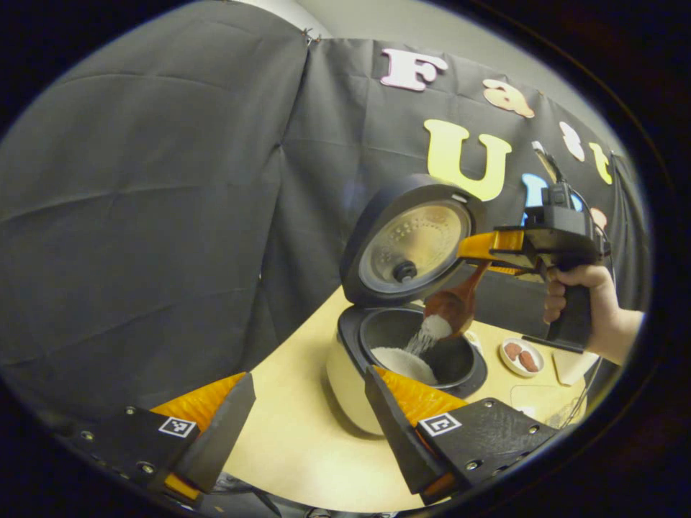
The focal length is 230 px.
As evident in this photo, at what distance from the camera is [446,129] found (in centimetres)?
67.6

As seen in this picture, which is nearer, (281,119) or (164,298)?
(164,298)

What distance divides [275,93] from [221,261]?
0.745 metres

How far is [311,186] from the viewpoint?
831 mm

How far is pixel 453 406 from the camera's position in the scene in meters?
0.081

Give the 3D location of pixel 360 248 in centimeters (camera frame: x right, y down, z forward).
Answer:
(2.0, -1.6, 30.6)

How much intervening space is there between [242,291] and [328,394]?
57.5 cm

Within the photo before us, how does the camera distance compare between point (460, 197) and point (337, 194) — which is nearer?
point (460, 197)

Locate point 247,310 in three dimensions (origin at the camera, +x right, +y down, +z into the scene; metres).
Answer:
(-0.381, 0.233, 0.829)

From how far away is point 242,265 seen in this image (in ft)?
2.470

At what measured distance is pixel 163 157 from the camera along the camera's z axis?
381mm

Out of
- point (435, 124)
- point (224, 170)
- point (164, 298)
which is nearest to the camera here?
point (164, 298)

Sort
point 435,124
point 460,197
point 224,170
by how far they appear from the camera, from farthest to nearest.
point 435,124
point 224,170
point 460,197

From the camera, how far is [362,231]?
11.79 inches

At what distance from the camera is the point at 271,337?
3.337 ft

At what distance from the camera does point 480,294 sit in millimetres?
772

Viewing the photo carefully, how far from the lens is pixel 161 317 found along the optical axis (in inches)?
19.45

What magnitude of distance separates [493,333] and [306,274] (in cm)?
79.6

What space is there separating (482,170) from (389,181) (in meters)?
0.375

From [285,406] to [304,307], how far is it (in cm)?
65.9

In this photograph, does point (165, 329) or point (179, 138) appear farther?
point (165, 329)

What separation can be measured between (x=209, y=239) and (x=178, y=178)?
236 mm

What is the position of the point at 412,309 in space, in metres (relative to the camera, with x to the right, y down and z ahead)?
(0.130, 0.106, 0.419)
